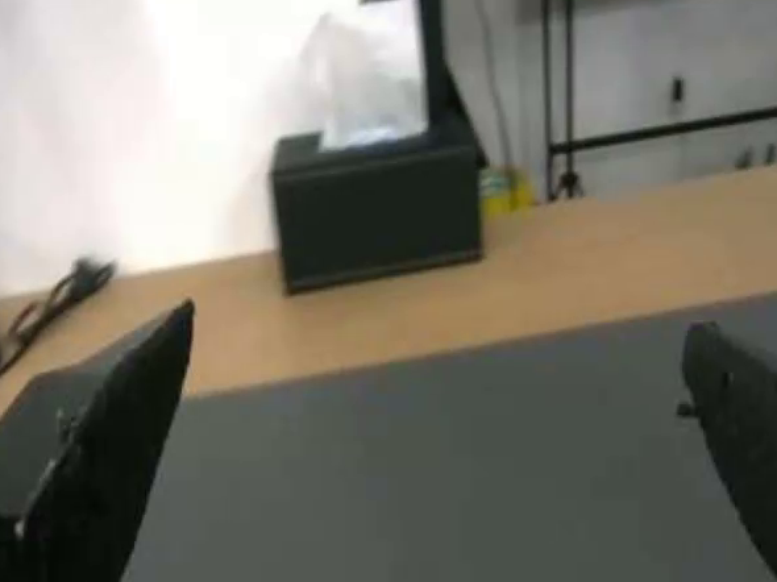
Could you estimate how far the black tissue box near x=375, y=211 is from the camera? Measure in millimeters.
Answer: 615
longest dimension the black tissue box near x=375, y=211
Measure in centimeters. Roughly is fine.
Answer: 19
